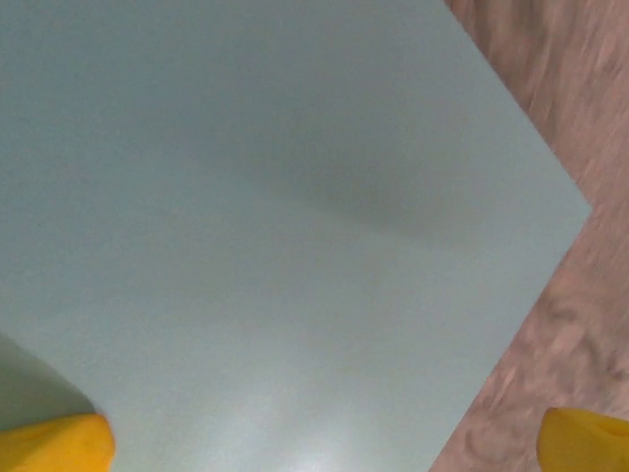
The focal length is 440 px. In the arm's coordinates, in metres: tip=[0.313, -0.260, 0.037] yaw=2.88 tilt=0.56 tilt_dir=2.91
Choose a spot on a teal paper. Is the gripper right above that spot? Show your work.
Teal paper: pixel (262, 247)
Going straight down, the gripper lands at: (271, 377)
Gap right in the picture: about 0.000 m
Gap up in the picture: about 0.035 m
Picture right, in the arm's axes = (cos(yaw), sin(yaw)) = (cos(2.88), sin(2.88)) = (-0.966, 0.259)
Picture up, in the arm's axes = (-sin(yaw), cos(yaw)) = (-0.259, -0.966)
Move = gap right * picture right + gap up * picture up = 0.000 * (-0.966, 0.259) + 0.035 * (-0.259, -0.966) = (-0.009, -0.034) m
New position = tip + move = (0.313, -0.260) + (-0.009, -0.034) = (0.304, -0.294) m
Length of the move = sqrt((-0.009)^2 + (-0.034)^2) = 0.035 m
Lined up (within 0.02 m)? 0.035 >= 0.02, so no
